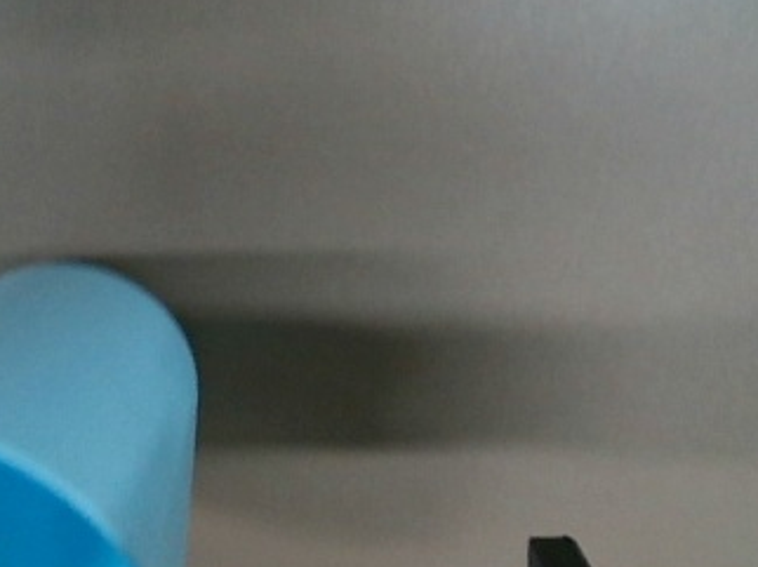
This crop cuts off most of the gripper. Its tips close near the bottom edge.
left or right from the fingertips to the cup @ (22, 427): left
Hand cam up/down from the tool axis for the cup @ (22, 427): up
